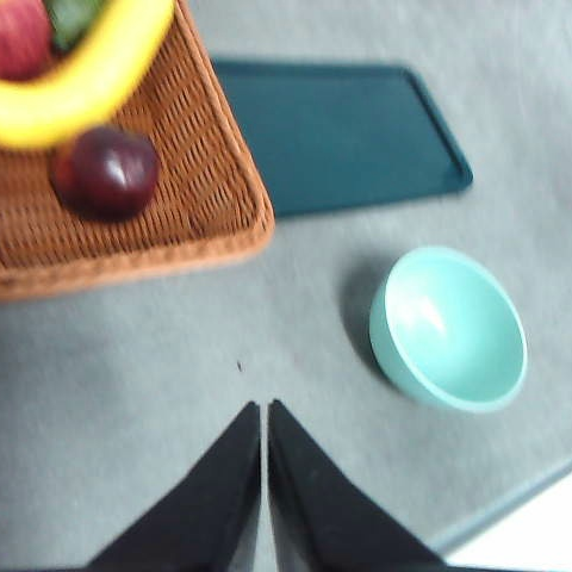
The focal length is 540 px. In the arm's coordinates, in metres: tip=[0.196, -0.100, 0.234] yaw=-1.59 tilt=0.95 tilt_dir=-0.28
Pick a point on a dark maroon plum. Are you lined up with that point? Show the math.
Dark maroon plum: pixel (106, 172)
Going straight down, the gripper lands at: (130, 534)
Gap right in the image ≈ -0.048 m
Gap up in the image ≈ 0.176 m
Image right, in the arm's axes = (cos(yaw), sin(yaw)) = (cos(-1.59), sin(-1.59)) = (-0.019, -1.000)
Image up, in the arm's axes = (-sin(yaw), cos(yaw)) = (1.000, -0.019)
Move = gap right × image right + gap up × image up = -0.048 × (-0.019, -1.000) + 0.176 × (1.000, -0.019) = (0.177, 0.045) m
New position = tip + move = (0.196, -0.100) + (0.177, 0.045) = (0.373, -0.055) m
Length of the move = √(0.177² + 0.045²) = 0.183 m
Lined up (within 0.02 m)? 0.183 ≥ 0.02, so no
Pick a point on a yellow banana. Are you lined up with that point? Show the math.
Yellow banana: pixel (54, 97)
Going straight down, the gripper lands at: (130, 534)
Gap right in the image ≈ -0.088 m
Gap up in the image ≈ 0.235 m
Image right, in the arm's axes = (cos(yaw), sin(yaw)) = (cos(-1.59), sin(-1.59)) = (-0.019, -1.000)
Image up, in the arm's axes = (-sin(yaw), cos(yaw)) = (1.000, -0.019)
Move = gap right × image right + gap up × image up = -0.088 × (-0.019, -1.000) + 0.235 × (1.000, -0.019) = (0.237, 0.084) m
New position = tip + move = (0.196, -0.100) + (0.237, 0.084) = (0.433, -0.016) m
Length of the move = √(0.237² + 0.084²) = 0.251 m
Lined up (within 0.02 m)? 0.251 ≥ 0.02, so no
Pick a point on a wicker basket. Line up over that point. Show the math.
Wicker basket: pixel (219, 154)
Going straight down, the gripper lands at: (130, 534)
Gap right in the image ≈ 0.021 m
Gap up in the image ≈ 0.229 m
Image right, in the arm's axes = (cos(yaw), sin(yaw)) = (cos(-1.59), sin(-1.59)) = (-0.019, -1.000)
Image up, in the arm's axes = (-sin(yaw), cos(yaw)) = (1.000, -0.019)
Move = gap right × image right + gap up × image up = 0.021 × (-0.019, -1.000) + 0.229 × (1.000, -0.019) = (0.229, -0.025) m
New position = tip + move = (0.196, -0.100) + (0.229, -0.025) = (0.425, -0.125) m
Length of the move = √(0.229² + (-0.025)²) = 0.230 m
Lined up to begin with (within 0.02 m)? 0.230 ≥ 0.02, so no
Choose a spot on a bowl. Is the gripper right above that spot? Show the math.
Bowl: pixel (451, 327)
Going straight down, the gripper lands at: (130, 534)
Gap right in the image ≈ 0.242 m
Gap up in the image ≈ 0.168 m
Image right, in the arm's axes = (cos(yaw), sin(yaw)) = (cos(-1.59), sin(-1.59)) = (-0.019, -1.000)
Image up, in the arm's axes = (-sin(yaw), cos(yaw)) = (1.000, -0.019)
Move = gap right × image right + gap up × image up = 0.242 × (-0.019, -1.000) + 0.168 × (1.000, -0.019) = (0.163, -0.245) m
New position = tip + move = (0.196, -0.100) + (0.163, -0.245) = (0.359, -0.345) m
Length of the move = √(0.163² + (-0.245)²) = 0.294 m
Lined up (within 0.02 m)? 0.294 ≥ 0.02, so no
